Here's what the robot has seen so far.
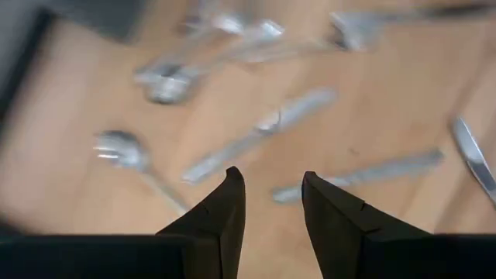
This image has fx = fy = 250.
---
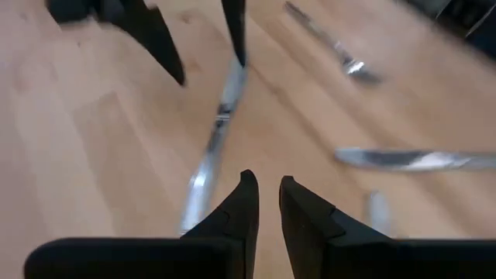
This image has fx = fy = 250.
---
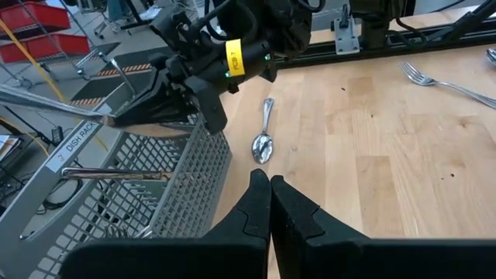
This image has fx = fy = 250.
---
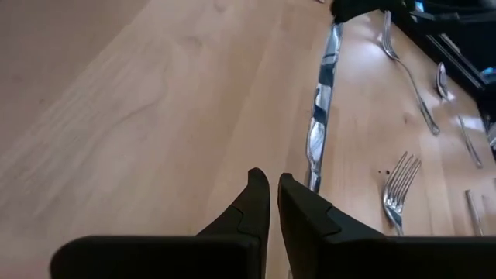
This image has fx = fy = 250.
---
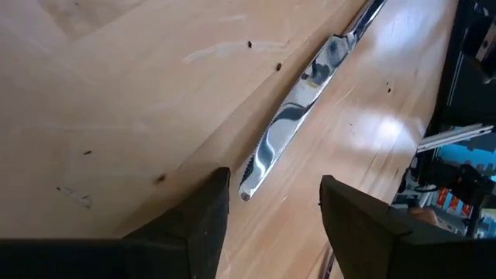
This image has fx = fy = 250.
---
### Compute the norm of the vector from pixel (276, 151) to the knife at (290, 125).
1.4 cm

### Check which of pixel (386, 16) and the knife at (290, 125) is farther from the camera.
pixel (386, 16)

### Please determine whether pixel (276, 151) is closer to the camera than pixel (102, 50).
no

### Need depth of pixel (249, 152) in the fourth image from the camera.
17.6 cm

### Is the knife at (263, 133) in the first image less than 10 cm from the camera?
no

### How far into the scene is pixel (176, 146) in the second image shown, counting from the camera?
24.0 cm

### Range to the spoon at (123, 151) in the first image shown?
30.7 cm

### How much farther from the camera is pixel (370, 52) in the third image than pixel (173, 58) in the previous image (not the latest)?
38.4 cm

